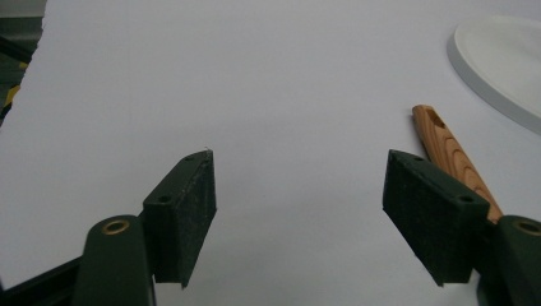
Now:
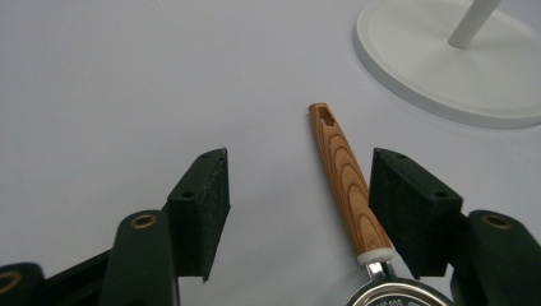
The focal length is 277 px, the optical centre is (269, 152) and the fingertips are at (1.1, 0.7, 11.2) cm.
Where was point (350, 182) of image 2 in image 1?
[475, 185]
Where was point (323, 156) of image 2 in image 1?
[436, 156]
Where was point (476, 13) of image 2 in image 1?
out of view
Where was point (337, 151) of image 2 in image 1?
[455, 153]
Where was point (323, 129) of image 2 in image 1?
[435, 130]
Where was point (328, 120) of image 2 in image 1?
[438, 123]
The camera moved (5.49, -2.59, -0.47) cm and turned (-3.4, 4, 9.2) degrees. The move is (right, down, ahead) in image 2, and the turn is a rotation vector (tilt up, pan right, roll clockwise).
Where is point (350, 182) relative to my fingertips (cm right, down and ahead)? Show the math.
In image 1: (475, 185)
Lens distortion: small
Without the rotation = (475, 185) rotated by (3.4, -4, -9.2) degrees = (447, 137)
Disparity in x = 447 − 350 = 97 px
Pixels from centre = 447 − 269 = 178 px
Depth = (focal length × move right − pixels from centre × move ahead) / disparity = (277 × 5.49 − 178 × (-0.47)) / 97 = (1520.73 − (-83.66)) / 97 = 1604.39 / 97 = 16.5 cm
Right of the camera = (x − centre x) × depth / focal length = (350 − 269) × 16.5 / 277 = 4.8 cm
Down from the camera = (y − centre y) × depth / focal length = (182 − 152) × 16.5 / 277 = 1.8 cm
Offset = (right, down, depth) − fingertips = (4.8, 1.8, 16.5) − (1.1, 0.7, 11.2) = (3.7, 1.1, 5.3) cm
Is that point where the fingertips would close? no
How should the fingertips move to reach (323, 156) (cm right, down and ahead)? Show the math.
In image 1: (436, 156)
Lens distortion: small
Without the rotation = (436, 156) rotated by (3.4, -4, -9.2) degrees = (409, 115)
Disparity in x = 409 − 323 = 86 px
Pixels from centre = 409 − 269 = 140 px
Depth = (focal length × move right − pixels from centre × move ahead) / disparity = (277 × 5.49 − 140 × (-0.47)) / 86 = (1520.73 − (-65.8)) / 86 = 1586.53 / 86 = 18.4 cm
Right of the camera = (x − centre x) × depth / focal length = (323 − 269) × 18.4 / 277 = 3.6 cm
Down from the camera = (y − centre y) × depth / focal length = (156 − 152) × 18.4 / 277 = 0.3 cm
Offset = (right, down, depth) − fingertips = (3.6, 0.3, 18.4) − (1.1, 0.7, 11.2) = (2.5, -0.4, 7.2) cm
Is that point where the fingertips would close? no
